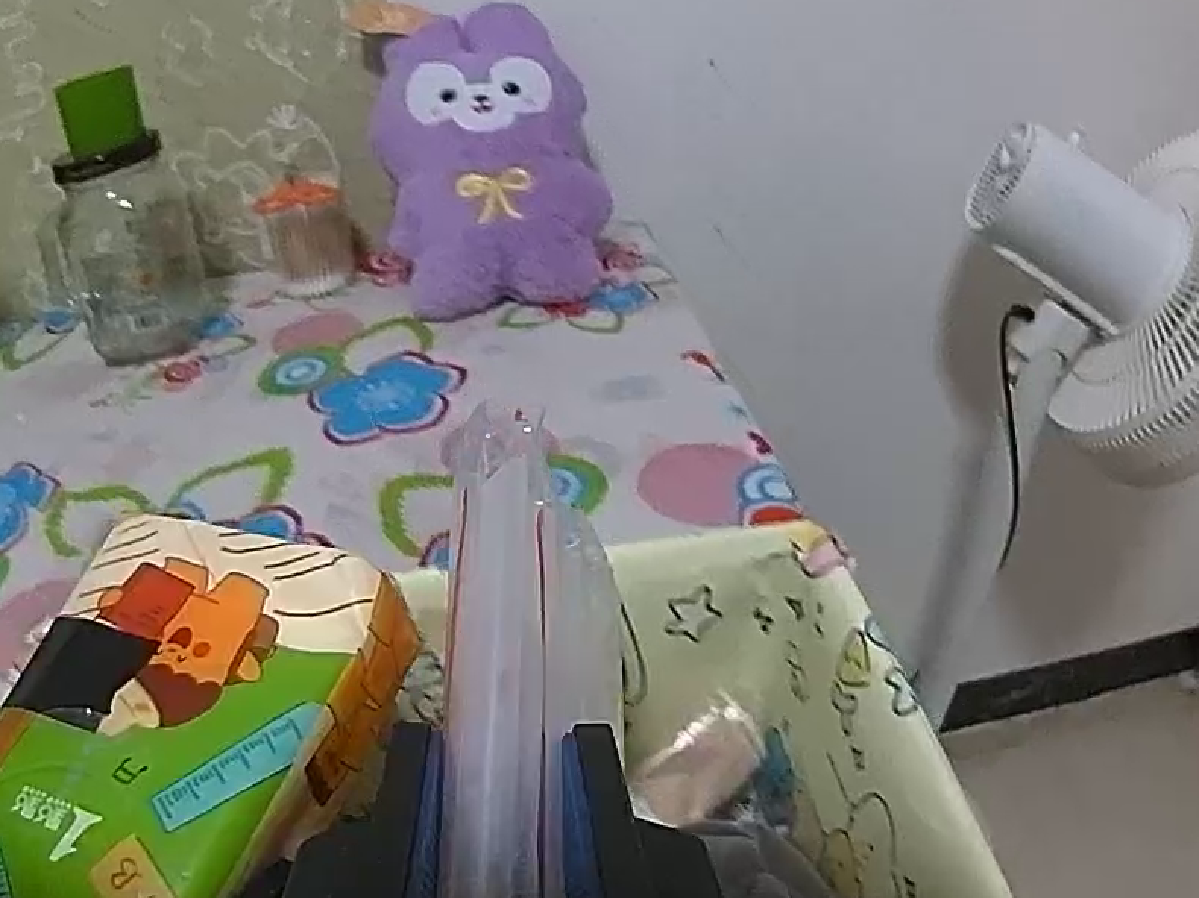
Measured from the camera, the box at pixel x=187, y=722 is 5 inches away.
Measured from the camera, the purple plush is 21 inches away.
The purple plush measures 5 inches across.
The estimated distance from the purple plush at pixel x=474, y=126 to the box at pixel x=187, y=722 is 19 inches.
